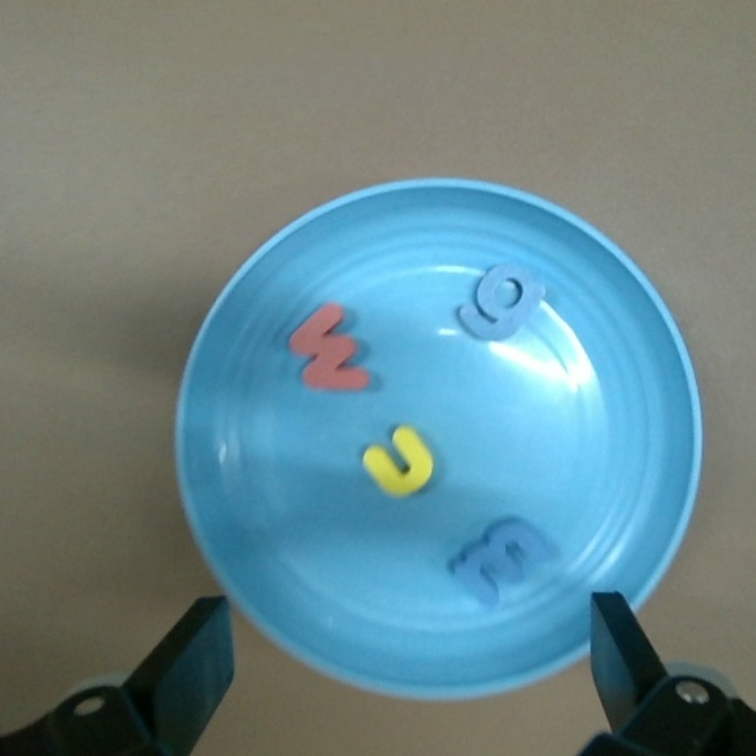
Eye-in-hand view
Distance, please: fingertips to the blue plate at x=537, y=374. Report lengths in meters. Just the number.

0.112

